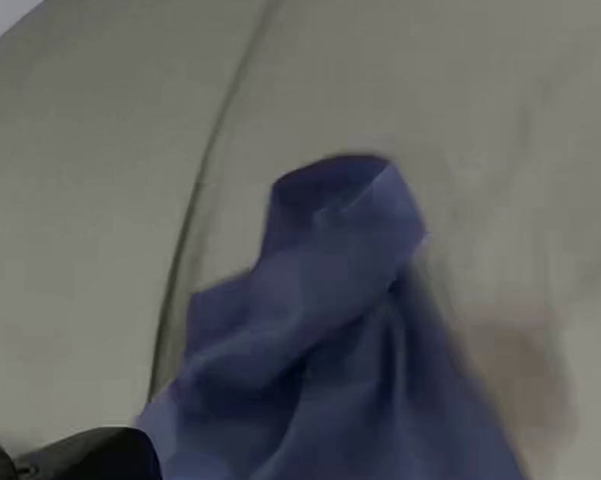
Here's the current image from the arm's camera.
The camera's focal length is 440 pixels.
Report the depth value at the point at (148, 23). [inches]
15.2 in
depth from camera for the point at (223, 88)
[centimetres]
27.6 cm
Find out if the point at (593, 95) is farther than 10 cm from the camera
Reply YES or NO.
YES
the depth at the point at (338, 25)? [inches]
10.4 in
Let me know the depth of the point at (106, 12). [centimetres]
46.7 cm
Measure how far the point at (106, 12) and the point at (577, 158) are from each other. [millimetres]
538 mm
